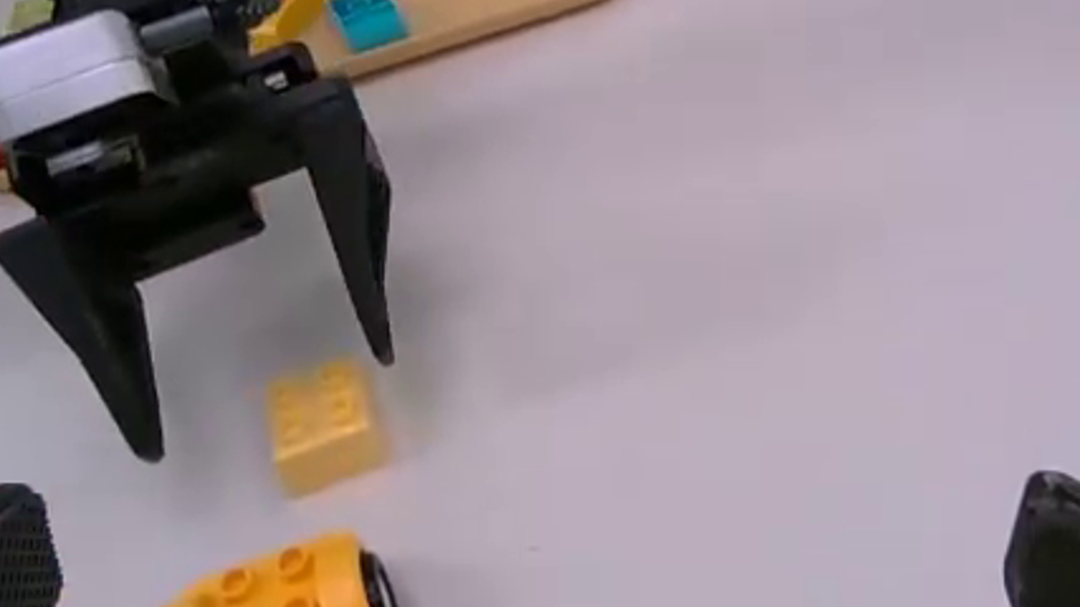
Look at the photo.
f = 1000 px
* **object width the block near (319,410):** 3 centimetres.
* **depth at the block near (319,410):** 32 centimetres.
